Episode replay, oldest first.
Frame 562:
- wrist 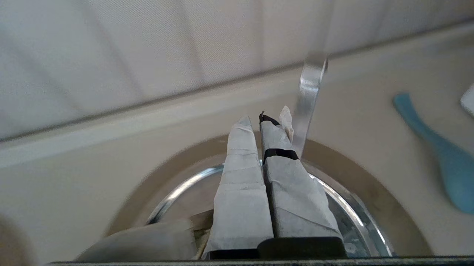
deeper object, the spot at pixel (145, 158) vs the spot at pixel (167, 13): spot at pixel (145, 158)
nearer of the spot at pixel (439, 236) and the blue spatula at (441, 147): spot at pixel (439, 236)
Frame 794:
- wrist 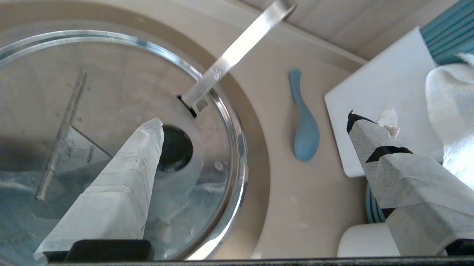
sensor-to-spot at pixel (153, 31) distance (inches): 10.1
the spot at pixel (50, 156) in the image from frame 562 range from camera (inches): 11.1
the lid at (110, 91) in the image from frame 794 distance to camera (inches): 8.7
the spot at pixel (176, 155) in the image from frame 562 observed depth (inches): 10.8
